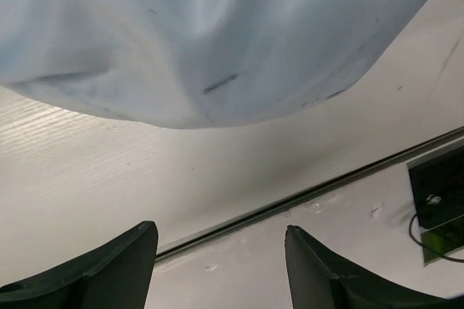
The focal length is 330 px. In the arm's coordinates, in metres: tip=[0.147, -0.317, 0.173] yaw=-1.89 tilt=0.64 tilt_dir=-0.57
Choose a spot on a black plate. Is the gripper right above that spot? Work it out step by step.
Black plate: pixel (457, 186)
Spot straight below the gripper: (195, 166)
Gap right in the image ≈ 0.268 m
Gap up in the image ≈ -0.025 m
Image right, in the arm's axes = (cos(yaw), sin(yaw)) = (cos(-1.89), sin(-1.89)) = (-0.314, -0.949)
Image up, in the arm's axes = (-sin(yaw), cos(yaw)) = (0.949, -0.314)
Move = gap right × image right + gap up × image up = 0.268 × (-0.314, -0.949) + (-0.025) × (0.949, -0.314) = (-0.108, -0.246) m
New position = tip + move = (0.147, -0.317) + (-0.108, -0.246) = (0.039, -0.563) m
Length of the move = √((-0.108)² + (-0.246)²) = 0.269 m
Lined up (within 0.02 m)? 0.269 ≥ 0.02, so no
